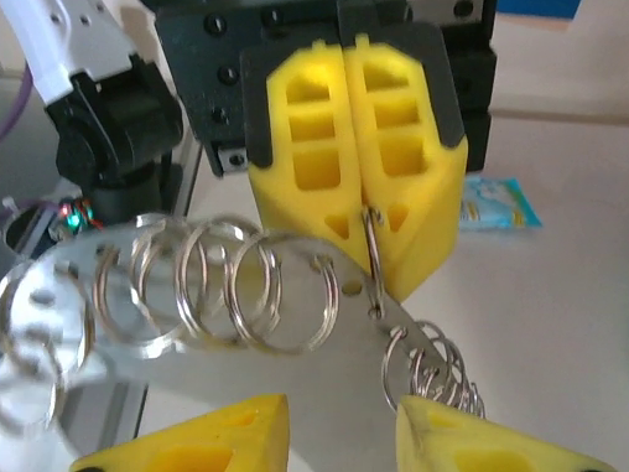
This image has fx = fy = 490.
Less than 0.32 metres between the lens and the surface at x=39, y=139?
No
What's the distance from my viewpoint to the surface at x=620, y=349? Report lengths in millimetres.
It's 390 millimetres away.
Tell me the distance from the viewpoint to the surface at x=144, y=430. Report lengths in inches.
12.5 inches from the camera.
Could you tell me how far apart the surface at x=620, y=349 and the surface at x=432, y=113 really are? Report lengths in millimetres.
Approximately 379 millimetres.
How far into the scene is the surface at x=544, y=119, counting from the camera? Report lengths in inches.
Somewhere near 29.9 inches.
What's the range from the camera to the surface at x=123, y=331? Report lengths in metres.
Looks like 0.084 metres.
